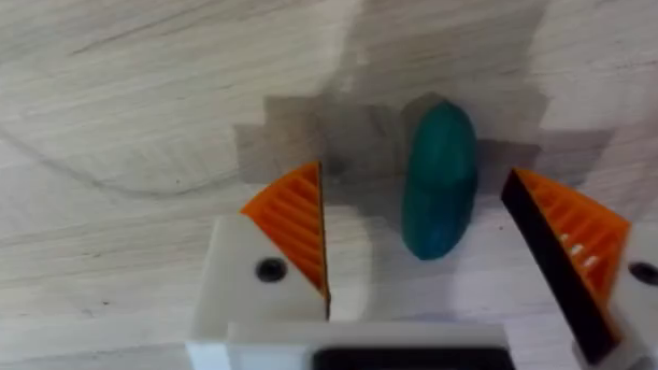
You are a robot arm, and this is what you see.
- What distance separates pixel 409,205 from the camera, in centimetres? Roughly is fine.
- Roughly 18 cm from the viewpoint.
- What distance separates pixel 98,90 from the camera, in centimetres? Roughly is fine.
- Roughly 17 cm from the viewpoint.
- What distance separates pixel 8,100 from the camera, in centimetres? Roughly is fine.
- Roughly 17 cm from the viewpoint.
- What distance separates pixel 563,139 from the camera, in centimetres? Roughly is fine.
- Roughly 19 cm from the viewpoint.
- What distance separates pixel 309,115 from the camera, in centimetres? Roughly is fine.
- Roughly 18 cm from the viewpoint.
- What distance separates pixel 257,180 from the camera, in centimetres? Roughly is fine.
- Roughly 20 cm from the viewpoint.
